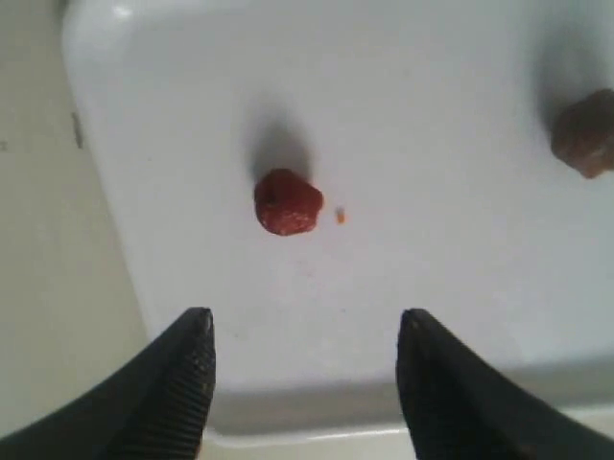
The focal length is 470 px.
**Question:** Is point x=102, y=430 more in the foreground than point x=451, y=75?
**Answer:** Yes.

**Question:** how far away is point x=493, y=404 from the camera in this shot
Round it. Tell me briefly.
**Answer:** Maybe 0.08 m.

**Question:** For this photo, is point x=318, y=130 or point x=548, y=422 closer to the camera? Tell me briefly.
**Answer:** That would be point x=548, y=422.

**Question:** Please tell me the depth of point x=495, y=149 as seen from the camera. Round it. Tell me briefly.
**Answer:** Maybe 0.18 m.

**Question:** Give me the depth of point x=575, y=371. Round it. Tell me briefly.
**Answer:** About 0.20 m from the camera.

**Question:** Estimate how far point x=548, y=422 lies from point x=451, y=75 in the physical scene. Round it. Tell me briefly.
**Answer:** It comes to 0.13 m.

